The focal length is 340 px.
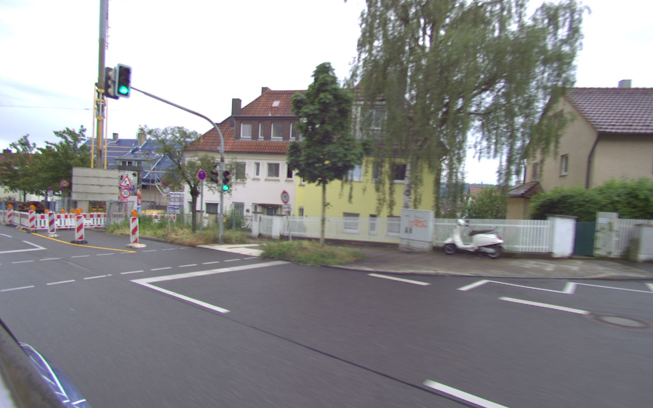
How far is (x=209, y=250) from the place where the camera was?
42.3 feet

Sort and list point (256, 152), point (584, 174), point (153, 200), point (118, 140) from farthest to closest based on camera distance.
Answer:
point (118, 140) → point (153, 200) → point (256, 152) → point (584, 174)

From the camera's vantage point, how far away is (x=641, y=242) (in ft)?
33.9

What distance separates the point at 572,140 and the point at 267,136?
61.7 feet

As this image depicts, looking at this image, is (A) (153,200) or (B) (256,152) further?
(A) (153,200)

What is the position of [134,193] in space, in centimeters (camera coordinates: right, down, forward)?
(-1276, -70, 2242)

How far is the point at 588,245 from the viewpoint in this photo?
10.5m

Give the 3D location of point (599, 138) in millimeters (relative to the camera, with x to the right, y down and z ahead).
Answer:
(11491, -2684, 14536)

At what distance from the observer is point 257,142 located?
25.7 metres

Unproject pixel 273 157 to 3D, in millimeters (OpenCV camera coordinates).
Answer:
(-3888, -3327, 24769)

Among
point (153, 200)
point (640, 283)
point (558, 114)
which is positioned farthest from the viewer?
point (153, 200)

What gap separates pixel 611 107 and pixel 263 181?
20304 mm

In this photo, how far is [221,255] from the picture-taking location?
11.6 meters

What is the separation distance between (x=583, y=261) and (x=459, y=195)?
14.0 ft

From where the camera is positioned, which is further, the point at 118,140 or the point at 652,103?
the point at 118,140

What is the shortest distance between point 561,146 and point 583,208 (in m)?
2.76

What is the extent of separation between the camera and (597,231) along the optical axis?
10.5 m

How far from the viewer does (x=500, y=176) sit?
46.3ft

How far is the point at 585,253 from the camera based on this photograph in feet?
34.4

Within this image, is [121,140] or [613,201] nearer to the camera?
[613,201]

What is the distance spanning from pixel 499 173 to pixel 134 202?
21535 millimetres

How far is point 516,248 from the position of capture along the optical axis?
33.7 ft

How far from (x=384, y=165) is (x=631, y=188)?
8.09 metres
